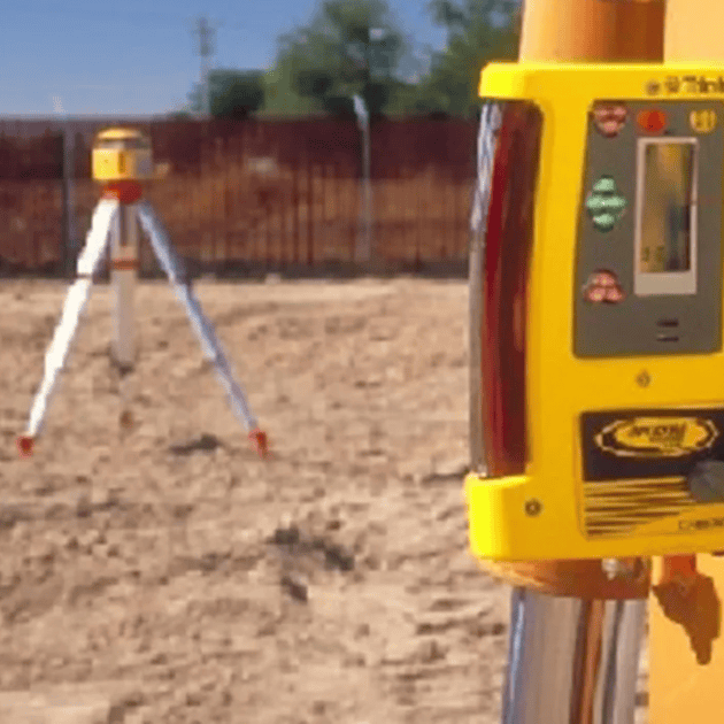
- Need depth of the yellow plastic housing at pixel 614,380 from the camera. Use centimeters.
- Approximately 94.7 centimeters.
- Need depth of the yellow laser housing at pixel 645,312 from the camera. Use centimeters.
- Approximately 95.1 centimeters.
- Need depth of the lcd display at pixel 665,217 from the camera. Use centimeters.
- Approximately 95.2 centimeters.
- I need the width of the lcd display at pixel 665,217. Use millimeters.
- I'd estimate 19 millimeters.
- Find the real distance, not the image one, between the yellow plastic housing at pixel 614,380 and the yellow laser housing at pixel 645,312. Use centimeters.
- Somewhere around 2.6 centimeters.
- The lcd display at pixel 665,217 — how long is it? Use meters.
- I'd say 0.052 meters.
